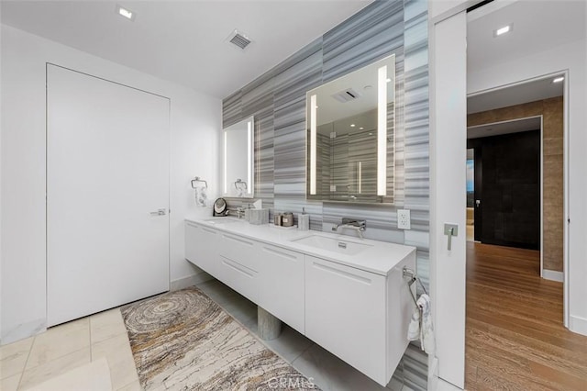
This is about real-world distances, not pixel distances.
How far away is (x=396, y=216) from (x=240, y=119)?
2.33 meters

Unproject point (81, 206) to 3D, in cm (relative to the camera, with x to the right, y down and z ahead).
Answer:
(-211, 10, 212)

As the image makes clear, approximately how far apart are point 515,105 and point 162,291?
19.1ft

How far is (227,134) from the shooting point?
123 inches

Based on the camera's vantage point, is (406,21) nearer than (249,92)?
Yes

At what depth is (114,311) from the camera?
2250 millimetres

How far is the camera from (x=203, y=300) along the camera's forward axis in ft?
8.09

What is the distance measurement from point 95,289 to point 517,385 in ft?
11.7

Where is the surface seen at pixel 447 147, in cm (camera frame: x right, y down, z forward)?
(94, -29, 130)

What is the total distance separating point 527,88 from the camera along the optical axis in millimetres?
2746

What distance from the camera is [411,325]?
1.17 m

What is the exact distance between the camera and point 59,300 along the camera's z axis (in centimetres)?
200

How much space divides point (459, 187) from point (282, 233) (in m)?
1.31

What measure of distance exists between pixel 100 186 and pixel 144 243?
76cm

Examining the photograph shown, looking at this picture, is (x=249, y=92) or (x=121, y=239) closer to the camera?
(x=121, y=239)

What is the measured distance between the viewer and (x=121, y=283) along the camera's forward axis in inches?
92.1

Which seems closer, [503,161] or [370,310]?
[370,310]

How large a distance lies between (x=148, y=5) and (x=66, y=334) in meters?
2.83

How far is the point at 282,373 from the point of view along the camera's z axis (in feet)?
4.78

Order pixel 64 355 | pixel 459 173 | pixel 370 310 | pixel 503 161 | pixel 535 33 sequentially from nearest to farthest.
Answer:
pixel 370 310 → pixel 459 173 → pixel 64 355 → pixel 535 33 → pixel 503 161

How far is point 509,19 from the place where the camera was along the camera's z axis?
185 centimetres

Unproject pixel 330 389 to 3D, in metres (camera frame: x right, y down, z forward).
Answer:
(0.23, 1.22, 1.34)

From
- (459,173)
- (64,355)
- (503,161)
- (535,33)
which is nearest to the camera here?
(459,173)
